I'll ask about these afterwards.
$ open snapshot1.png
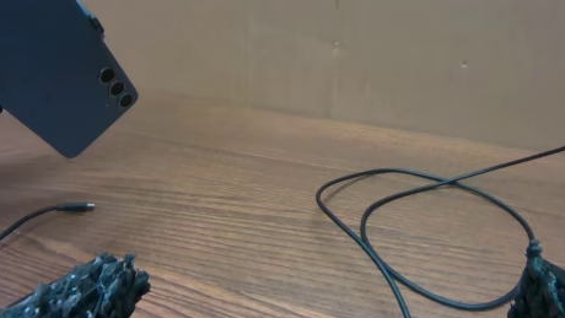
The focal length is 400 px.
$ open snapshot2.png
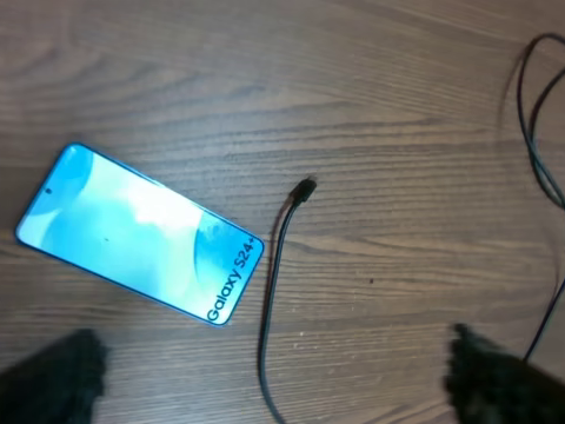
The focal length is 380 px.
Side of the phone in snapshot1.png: left.
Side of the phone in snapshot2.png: left.
